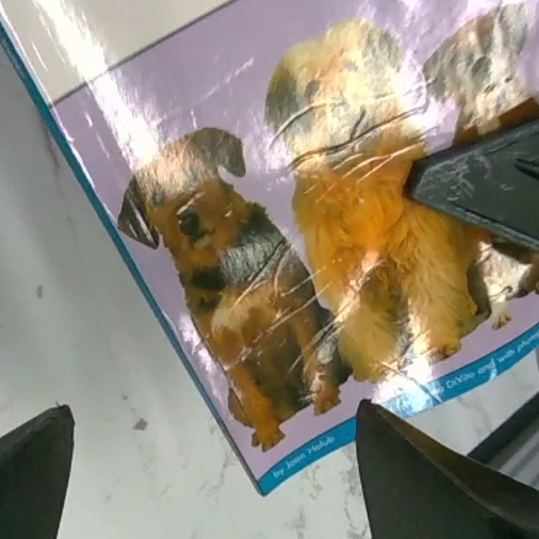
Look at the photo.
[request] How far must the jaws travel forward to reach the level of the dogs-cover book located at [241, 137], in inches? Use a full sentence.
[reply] Only counting the approach direction, the dogs-cover book located at [241, 137] is forward of the fingertip plane by 2.8in.
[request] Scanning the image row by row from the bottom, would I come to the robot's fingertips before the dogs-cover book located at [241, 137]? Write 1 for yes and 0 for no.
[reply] 1.
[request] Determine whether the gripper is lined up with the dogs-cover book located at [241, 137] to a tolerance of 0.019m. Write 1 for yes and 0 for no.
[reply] 0
